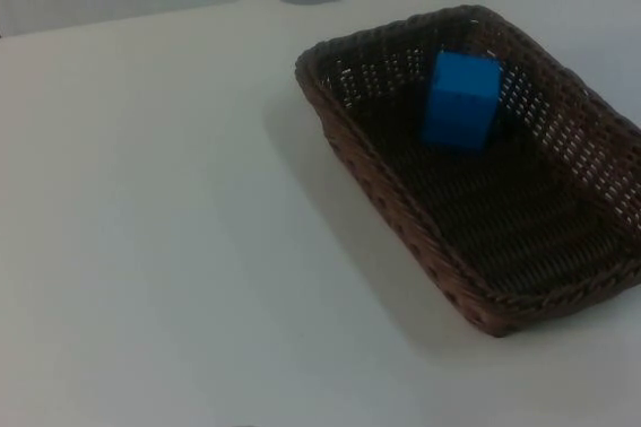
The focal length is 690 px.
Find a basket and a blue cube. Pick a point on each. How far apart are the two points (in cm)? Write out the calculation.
Basket: pixel (523, 228), depth ≈ 50.9 cm
Blue cube: pixel (466, 81), depth ≈ 52.8 cm
Difference across the image ≈ 11.9 cm
Depth difference = 52.8 − 50.9 = 1.9 cm
Total distance = √(difference across the image² + depth difference²) = √(11.9² + 1.9²) = 12.1 cm
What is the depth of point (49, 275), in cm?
50.4
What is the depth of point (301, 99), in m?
0.63
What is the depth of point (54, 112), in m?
0.62
